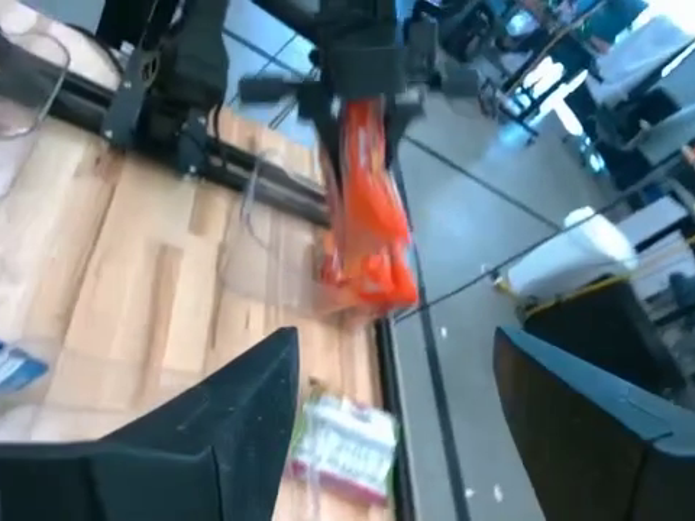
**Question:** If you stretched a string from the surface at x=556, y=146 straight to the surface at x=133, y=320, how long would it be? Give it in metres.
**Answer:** About 5.799 metres.

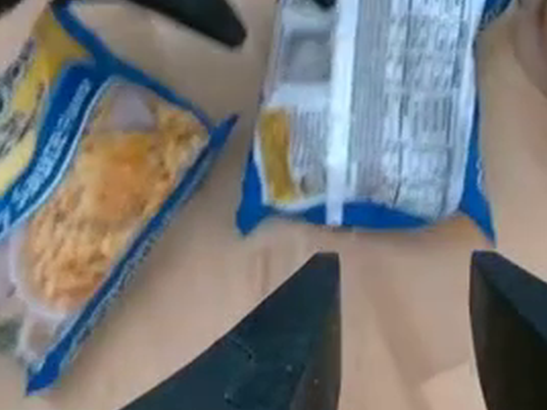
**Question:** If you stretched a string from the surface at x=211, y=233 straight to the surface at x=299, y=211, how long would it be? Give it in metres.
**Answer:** About 0.043 metres.

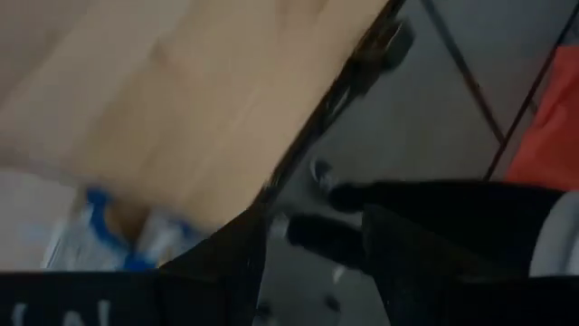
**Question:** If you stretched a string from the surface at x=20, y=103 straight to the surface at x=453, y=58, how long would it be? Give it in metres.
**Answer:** About 2.027 metres.

